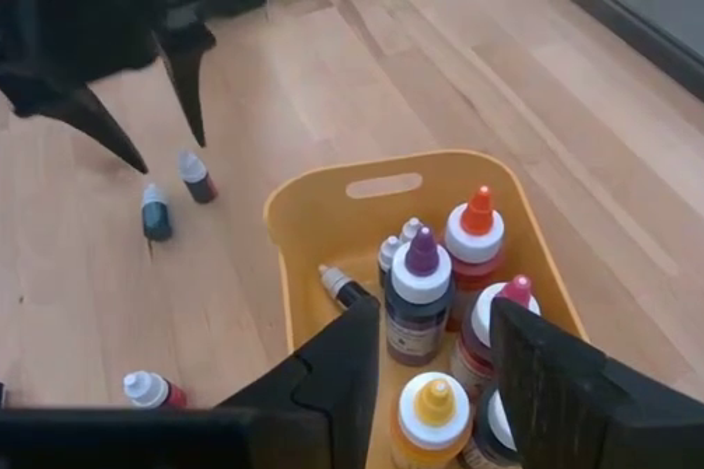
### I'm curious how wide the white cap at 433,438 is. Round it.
Roughly 1 inch.

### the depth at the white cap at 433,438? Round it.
7 inches, roughly.

